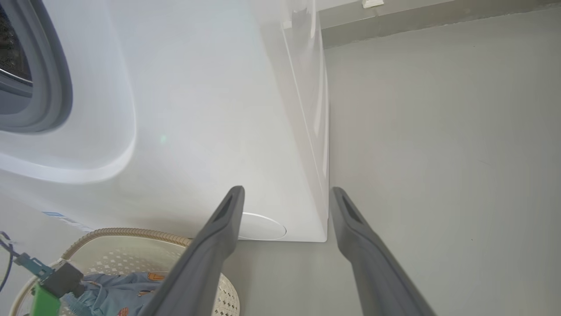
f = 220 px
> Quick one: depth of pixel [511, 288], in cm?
27.8 cm
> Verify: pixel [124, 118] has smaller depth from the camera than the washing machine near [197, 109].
No
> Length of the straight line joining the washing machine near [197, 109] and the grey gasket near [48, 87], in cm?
14.0 cm
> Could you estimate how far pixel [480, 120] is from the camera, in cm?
46.2 cm
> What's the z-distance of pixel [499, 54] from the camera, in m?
0.577 m
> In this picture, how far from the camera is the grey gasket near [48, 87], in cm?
17.6 cm
